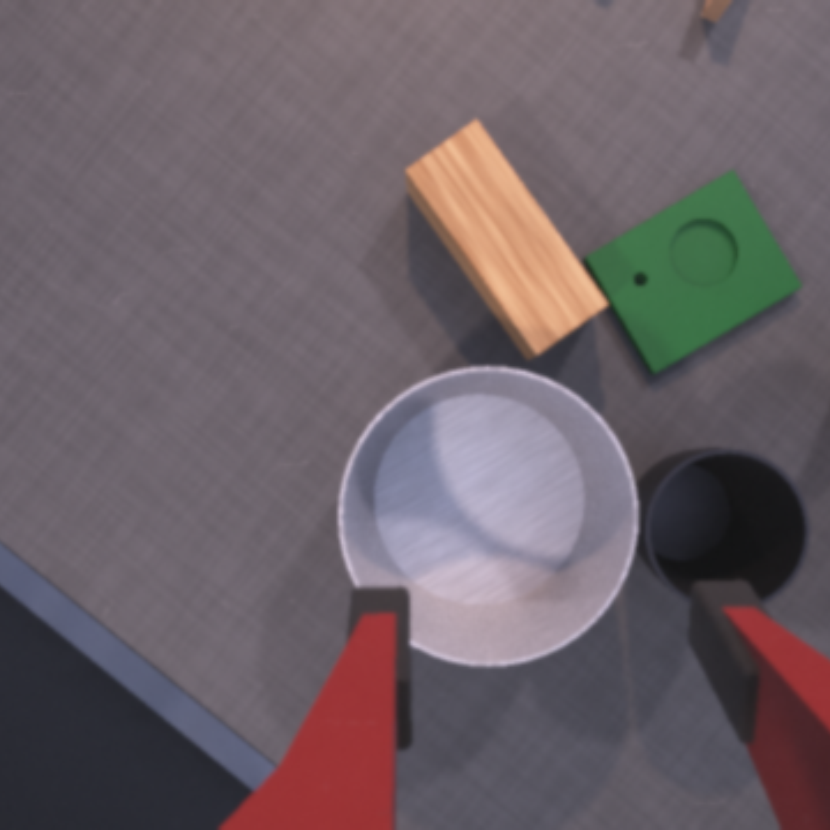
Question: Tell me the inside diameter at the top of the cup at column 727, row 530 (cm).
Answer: 6.9

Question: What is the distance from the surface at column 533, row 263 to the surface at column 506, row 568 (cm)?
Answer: 16.3

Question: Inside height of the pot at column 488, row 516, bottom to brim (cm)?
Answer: 9.2

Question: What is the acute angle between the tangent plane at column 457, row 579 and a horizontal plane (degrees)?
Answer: 0

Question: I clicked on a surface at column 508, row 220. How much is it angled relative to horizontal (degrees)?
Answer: 0

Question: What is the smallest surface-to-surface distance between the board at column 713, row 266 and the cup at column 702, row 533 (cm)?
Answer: 4.5

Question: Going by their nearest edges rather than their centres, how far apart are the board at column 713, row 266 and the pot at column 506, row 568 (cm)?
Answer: 5.5

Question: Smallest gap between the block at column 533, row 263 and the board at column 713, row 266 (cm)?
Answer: 1.0

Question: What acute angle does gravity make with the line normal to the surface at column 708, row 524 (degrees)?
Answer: 0

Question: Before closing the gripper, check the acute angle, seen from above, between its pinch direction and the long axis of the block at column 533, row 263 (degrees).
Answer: 55

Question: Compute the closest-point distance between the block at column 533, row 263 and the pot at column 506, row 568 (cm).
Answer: 1.3

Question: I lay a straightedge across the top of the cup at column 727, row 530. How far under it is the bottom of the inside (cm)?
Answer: 9.2

